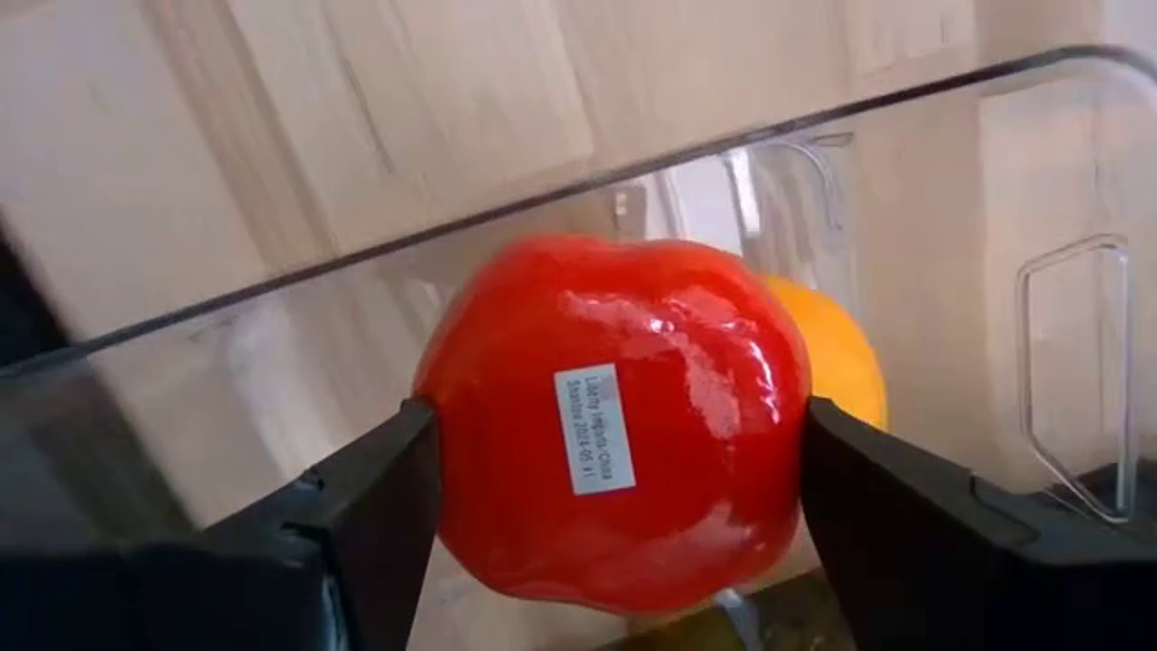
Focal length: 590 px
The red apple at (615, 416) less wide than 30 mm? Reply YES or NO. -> NO
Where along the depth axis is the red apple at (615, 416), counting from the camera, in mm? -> 89 mm
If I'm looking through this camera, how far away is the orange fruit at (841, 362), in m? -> 0.175 m
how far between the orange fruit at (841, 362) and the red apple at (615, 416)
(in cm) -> 11.3 cm
